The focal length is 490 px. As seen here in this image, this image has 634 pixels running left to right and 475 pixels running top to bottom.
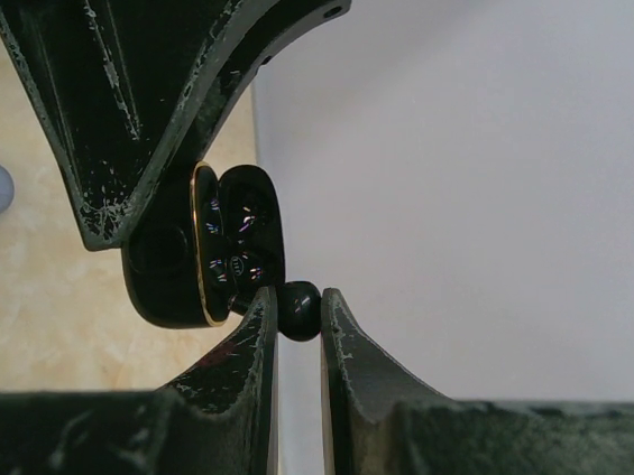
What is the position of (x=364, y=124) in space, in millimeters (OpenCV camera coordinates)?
(66, -156, 674)

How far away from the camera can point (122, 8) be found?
13.4 centimetres

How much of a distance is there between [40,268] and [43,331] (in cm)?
5.4

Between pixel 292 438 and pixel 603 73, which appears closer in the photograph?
pixel 603 73

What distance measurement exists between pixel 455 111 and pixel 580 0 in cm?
18.2

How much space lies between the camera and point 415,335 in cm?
61.8

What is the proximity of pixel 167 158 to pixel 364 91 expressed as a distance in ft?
1.89

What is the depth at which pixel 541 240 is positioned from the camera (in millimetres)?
554

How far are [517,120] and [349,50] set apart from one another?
10.22 inches

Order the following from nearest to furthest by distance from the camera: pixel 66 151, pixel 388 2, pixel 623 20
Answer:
pixel 66 151
pixel 623 20
pixel 388 2

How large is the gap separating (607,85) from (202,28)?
1.780ft

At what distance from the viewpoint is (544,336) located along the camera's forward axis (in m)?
0.55

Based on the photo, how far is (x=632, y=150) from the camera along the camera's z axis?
20.30 inches

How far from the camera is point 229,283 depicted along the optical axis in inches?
6.15

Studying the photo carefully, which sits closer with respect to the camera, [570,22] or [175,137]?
[175,137]

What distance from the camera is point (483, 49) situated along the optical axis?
0.60 m

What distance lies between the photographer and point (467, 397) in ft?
1.91

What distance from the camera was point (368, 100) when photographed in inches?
26.49

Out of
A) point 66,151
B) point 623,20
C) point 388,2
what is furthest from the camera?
point 388,2

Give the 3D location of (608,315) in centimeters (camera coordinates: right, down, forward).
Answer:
(31.2, 8.4, 51.6)

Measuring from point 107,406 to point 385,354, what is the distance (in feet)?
0.22

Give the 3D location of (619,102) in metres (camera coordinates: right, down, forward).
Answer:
(0.331, -0.148, 0.524)

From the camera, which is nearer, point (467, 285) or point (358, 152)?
point (467, 285)
